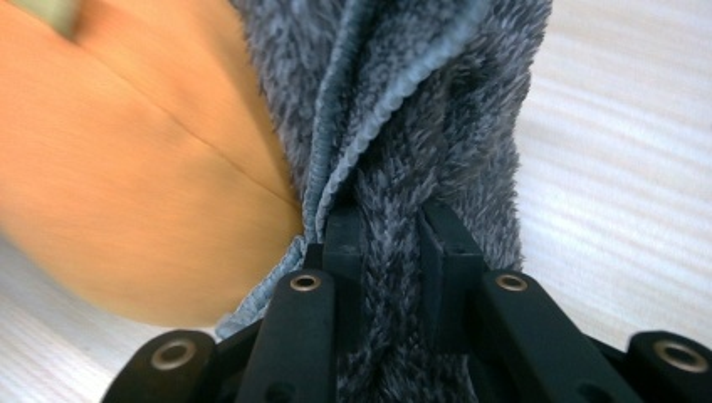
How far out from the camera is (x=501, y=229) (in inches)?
4.47

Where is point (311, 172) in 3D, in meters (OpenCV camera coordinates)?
(-0.010, -0.007, 0.087)

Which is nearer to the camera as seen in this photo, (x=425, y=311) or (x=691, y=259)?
(x=425, y=311)

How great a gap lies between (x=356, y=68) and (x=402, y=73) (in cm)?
1.1

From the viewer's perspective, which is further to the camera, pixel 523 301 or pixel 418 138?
pixel 418 138

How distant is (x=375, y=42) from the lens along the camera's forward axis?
78mm

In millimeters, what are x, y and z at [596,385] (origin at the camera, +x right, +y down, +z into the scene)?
(30, 23, 45)

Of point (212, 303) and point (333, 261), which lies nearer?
point (333, 261)

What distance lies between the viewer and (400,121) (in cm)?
8.3

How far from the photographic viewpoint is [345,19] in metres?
0.077

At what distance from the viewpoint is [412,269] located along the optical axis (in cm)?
8.6

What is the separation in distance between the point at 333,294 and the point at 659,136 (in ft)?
0.625

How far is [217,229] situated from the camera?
0.326 feet

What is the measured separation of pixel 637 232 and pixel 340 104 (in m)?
0.149

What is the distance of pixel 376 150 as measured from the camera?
0.280ft

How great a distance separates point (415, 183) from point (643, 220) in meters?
0.132

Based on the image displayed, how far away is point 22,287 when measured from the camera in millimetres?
163
